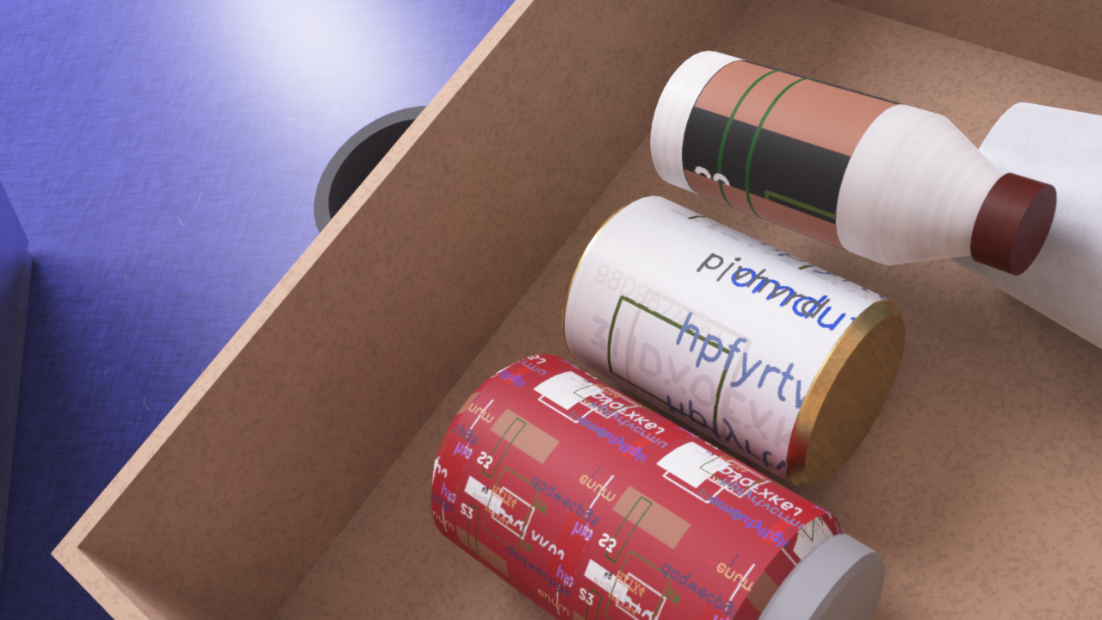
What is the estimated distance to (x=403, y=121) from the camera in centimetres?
56.4

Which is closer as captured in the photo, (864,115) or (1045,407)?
(864,115)

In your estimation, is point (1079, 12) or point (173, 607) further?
point (1079, 12)

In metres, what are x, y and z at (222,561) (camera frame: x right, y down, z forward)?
(-0.126, 0.097, 0.434)

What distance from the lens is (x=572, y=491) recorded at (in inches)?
14.52

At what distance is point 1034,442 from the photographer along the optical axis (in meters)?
0.41

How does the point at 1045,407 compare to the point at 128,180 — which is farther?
the point at 128,180

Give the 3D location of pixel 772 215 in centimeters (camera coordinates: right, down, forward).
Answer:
(7.8, -3.3, 39.8)

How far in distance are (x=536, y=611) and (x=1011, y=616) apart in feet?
0.56

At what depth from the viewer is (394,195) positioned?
42.1 centimetres

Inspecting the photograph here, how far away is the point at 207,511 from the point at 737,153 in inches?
9.13

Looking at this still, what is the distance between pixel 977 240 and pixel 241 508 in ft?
0.92

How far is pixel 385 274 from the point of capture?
1.430 feet

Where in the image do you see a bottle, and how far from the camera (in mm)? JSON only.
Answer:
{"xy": [844, 167], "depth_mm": 367}

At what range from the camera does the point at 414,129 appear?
0.42 metres

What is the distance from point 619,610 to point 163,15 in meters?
0.53

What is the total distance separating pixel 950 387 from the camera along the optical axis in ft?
1.41

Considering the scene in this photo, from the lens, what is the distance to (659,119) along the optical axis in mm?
414
